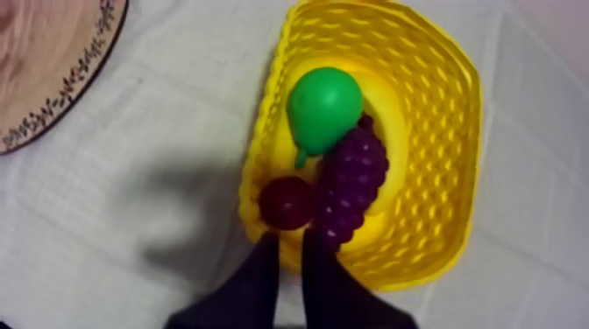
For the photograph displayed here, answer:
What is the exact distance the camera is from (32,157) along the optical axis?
250mm

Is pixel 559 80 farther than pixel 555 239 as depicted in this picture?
Yes

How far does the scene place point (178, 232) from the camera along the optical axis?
27.9 centimetres

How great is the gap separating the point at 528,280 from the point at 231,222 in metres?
0.403

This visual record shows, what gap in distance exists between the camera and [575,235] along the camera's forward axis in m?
0.423

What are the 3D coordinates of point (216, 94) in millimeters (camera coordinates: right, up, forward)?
(-80, 66, 304)

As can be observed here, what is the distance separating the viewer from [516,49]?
0.423 meters

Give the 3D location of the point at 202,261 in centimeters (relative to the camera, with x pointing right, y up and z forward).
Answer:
(-8.9, -8.4, 28.1)

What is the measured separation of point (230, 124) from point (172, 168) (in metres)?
0.066

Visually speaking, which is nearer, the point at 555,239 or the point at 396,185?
the point at 396,185

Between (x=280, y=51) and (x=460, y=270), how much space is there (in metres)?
0.306

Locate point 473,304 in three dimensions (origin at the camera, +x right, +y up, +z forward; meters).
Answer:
(0.205, -0.168, 0.349)

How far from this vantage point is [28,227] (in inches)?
9.47

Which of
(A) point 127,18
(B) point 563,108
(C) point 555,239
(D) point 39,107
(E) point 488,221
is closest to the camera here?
(D) point 39,107

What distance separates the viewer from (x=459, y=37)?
0.392 meters

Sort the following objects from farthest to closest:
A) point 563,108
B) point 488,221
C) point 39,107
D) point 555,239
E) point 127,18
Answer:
point 563,108 → point 555,239 → point 488,221 → point 127,18 → point 39,107

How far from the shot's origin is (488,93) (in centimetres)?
39.3

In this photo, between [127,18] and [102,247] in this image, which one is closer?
[102,247]

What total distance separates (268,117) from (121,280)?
19.6cm

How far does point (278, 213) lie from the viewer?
25.4 centimetres

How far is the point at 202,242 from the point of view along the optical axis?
284 millimetres

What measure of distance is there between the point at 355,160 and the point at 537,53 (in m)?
0.425

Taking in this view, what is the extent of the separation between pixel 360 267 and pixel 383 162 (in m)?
0.088
